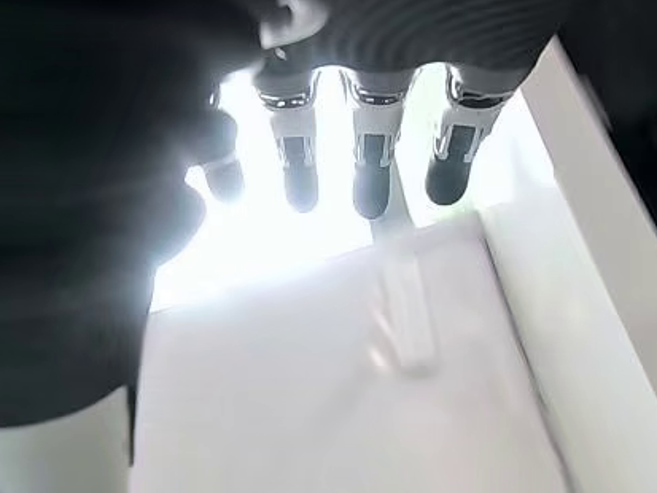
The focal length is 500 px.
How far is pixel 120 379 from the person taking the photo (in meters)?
0.07

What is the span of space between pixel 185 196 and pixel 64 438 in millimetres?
34

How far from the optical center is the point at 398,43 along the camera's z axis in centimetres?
9.1

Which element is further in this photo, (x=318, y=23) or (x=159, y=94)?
(x=318, y=23)

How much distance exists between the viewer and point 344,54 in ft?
0.31

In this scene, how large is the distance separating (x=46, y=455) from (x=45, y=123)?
4.2cm

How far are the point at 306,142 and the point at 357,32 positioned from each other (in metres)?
0.08

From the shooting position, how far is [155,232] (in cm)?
6.3

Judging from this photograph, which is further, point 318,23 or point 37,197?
point 318,23

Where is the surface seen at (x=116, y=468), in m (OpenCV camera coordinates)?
(-0.031, 0.033, 0.074)

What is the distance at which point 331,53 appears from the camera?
95mm

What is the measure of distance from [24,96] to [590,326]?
9.98 inches

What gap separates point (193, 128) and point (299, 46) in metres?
0.04

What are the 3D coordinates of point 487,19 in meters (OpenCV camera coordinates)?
(0.028, -0.039, 0.089)

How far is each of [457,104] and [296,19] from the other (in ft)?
0.26

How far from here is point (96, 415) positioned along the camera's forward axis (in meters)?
0.07

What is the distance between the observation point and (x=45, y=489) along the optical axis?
65 mm

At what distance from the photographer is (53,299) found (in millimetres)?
54

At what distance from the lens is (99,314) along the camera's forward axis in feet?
0.20

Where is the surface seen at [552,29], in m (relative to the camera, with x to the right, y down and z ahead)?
(0.042, -0.040, 0.096)
